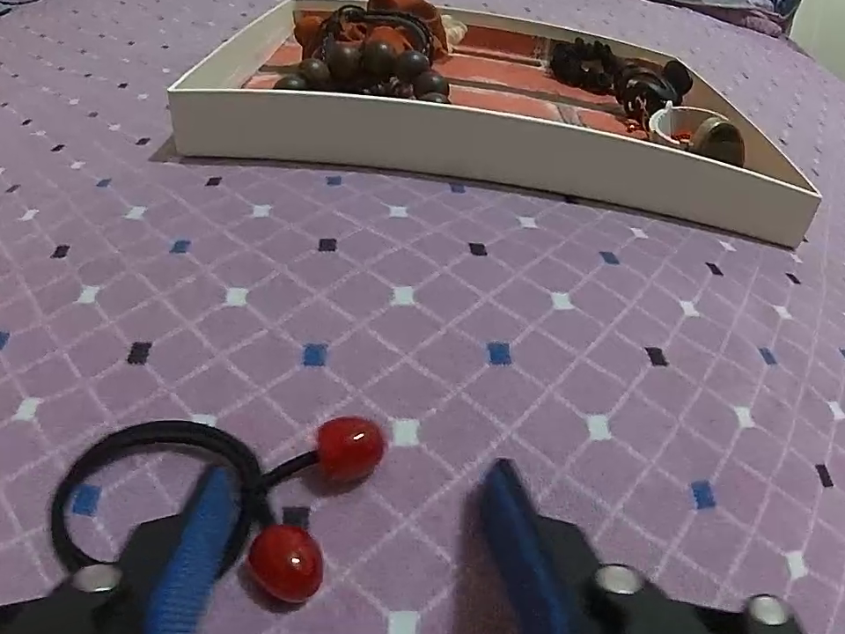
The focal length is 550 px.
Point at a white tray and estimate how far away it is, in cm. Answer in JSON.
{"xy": [217, 119], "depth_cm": 22.6}
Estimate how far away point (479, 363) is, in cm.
15.1
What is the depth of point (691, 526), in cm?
11.1
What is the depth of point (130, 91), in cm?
32.2
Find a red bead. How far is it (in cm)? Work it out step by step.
Location: (349, 441)
Endpoints: (317, 449), (384, 449)
Apparent span = 384 - 317 = 67 px
Physical span ~ 1.5 cm
Depth = focal length * physical span / apparent span = 550 * 1.5 / 67 = 12.3 cm
